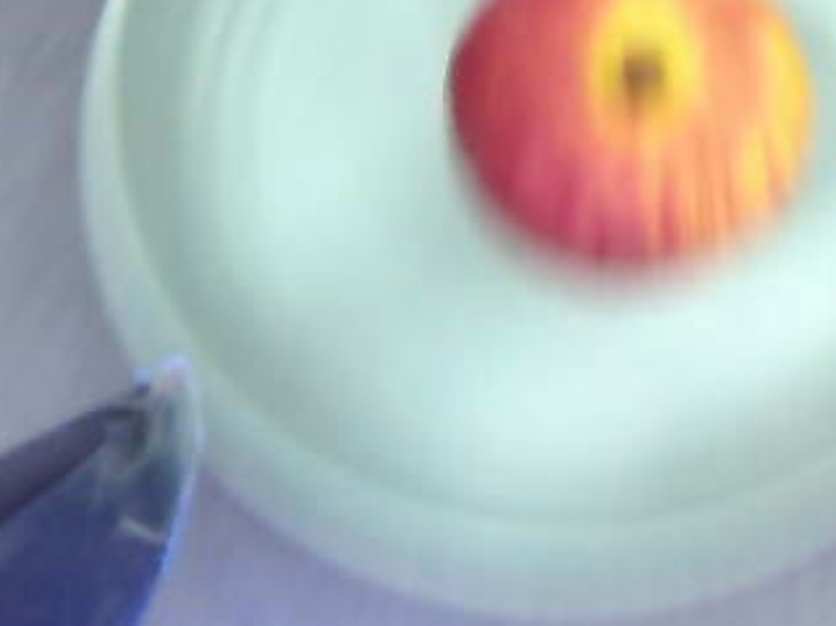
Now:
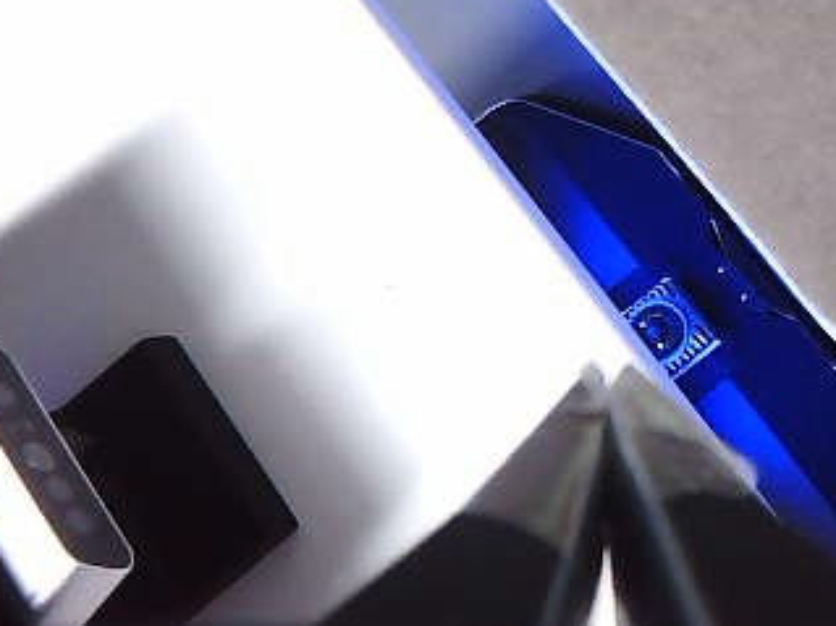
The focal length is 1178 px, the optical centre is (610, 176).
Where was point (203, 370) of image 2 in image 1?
out of view
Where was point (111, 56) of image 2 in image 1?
out of view
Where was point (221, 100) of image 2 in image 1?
out of view
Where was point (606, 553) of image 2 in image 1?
on the gripper
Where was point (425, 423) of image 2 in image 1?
out of view
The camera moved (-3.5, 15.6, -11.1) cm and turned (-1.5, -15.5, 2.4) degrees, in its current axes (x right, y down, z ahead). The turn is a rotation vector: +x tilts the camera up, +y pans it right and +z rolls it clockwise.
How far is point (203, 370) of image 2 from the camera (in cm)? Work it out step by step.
Same point in image 1: out of view, so can't triangulate
Depth ≈ 40.4 cm
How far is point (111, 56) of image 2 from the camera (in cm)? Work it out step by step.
Same point in image 1: out of view, so can't triangulate
Depth ≈ 42.5 cm
